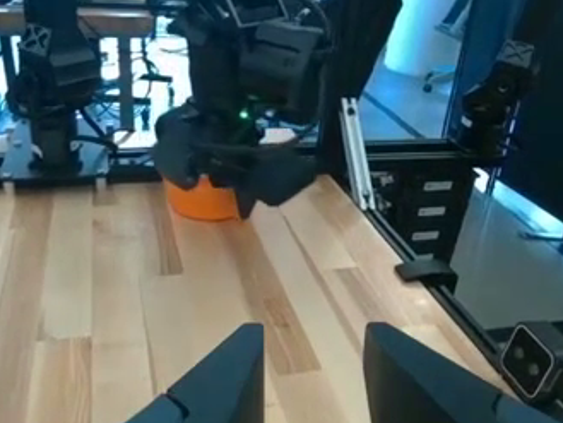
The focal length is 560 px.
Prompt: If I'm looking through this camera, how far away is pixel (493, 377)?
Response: 17.4 inches.

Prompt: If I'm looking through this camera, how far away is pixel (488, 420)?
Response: 2.6 inches.

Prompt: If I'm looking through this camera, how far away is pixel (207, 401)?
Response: 2.7 inches.

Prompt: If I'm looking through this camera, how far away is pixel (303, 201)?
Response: 28.0 inches.

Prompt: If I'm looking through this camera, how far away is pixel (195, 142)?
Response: 20.0 inches.

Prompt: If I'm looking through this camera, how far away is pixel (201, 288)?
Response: 20.5 inches.

